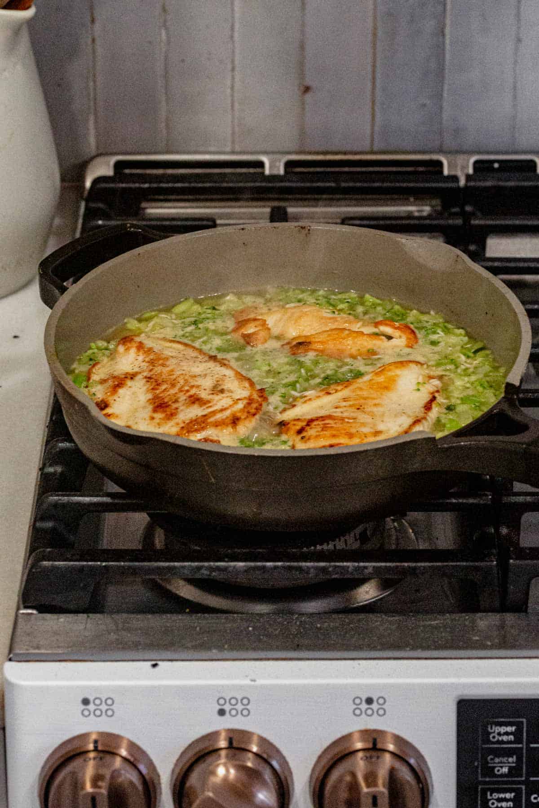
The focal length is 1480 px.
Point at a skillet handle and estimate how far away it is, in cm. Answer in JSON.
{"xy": [89, 257], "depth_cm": 101.4}
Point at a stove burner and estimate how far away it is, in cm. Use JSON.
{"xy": [291, 588], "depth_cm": 83.7}
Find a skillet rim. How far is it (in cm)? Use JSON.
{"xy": [278, 452], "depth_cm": 75.0}
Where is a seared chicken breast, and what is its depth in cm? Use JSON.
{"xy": [322, 332], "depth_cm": 97.5}
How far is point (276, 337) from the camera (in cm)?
98.8
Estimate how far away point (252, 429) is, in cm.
87.4
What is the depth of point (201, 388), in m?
0.897
